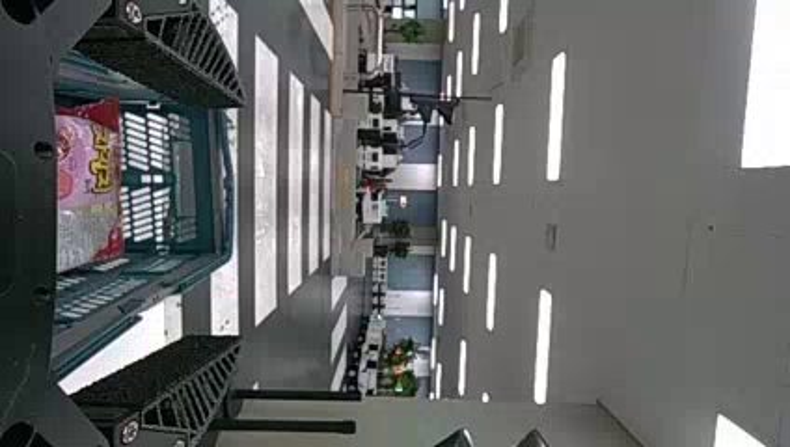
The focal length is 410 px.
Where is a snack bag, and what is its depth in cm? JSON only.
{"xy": [88, 123], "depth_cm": 39.6}
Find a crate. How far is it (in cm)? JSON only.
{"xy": [176, 185], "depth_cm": 49.0}
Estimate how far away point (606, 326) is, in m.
3.022
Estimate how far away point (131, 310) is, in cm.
31.8
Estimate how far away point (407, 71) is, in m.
13.432
